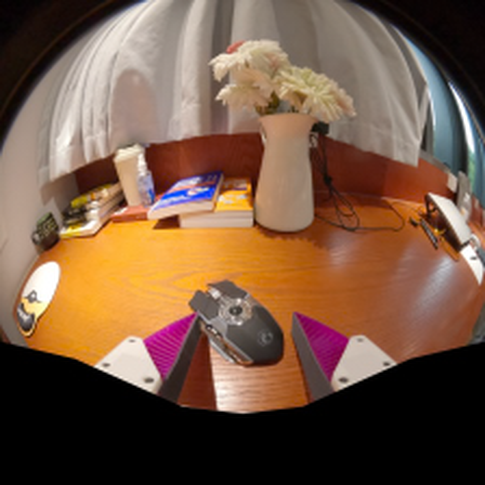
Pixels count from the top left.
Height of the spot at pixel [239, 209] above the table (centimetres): 4
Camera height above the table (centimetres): 20
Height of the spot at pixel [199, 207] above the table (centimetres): 5
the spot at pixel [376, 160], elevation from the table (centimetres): 13
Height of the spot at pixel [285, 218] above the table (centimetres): 3
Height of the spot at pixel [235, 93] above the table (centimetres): 26
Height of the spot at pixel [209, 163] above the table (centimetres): 9
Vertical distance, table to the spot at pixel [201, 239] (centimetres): 0
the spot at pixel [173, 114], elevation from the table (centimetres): 25
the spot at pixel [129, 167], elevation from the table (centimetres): 13
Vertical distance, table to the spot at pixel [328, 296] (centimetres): 0
